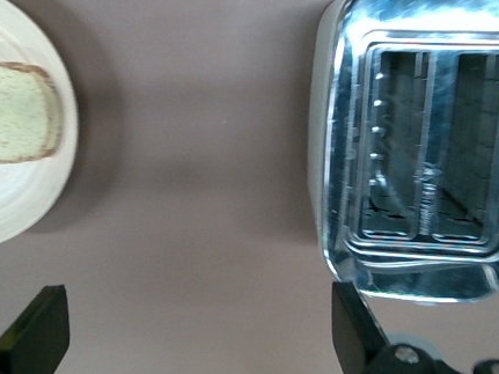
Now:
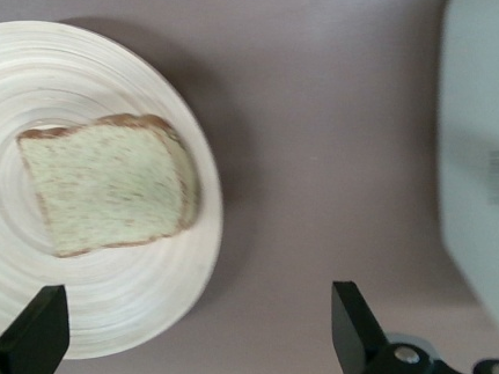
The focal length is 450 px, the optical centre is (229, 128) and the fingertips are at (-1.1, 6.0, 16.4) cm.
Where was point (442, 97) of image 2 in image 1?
[311, 83]
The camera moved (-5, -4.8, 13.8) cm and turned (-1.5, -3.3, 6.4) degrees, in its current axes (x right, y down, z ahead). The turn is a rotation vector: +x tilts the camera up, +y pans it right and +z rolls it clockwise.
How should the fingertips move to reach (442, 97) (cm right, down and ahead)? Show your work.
Match in image 1: (311, 83)
Lens distortion: small
Without the rotation = (311, 83) rotated by (1.5, 3.3, -6.4) degrees = (332, 60)
Parallax in x = 332 - 442 = -110 px
Pixels from centre = 332 - 229 = 103 px
Depth = (focal length * move right - pixels from centre * move ahead) / parallax = (450 * (-5) - 103 * 13.8) / (-110) = (-2250 - 1421.4) / (-110) = -3671.4 / (-110) = 33.4 cm
Right of the camera ≈ 16.0 cm
Down from the camera ≈ -2.3 cm
From the fingertips = (right, down, depth) - fingertips = (16.0, -2.3, 33.4) - (-1.1, 6.0, 16.4) = (17.1, -8.3, 17.0) cm
Between the fingers? no
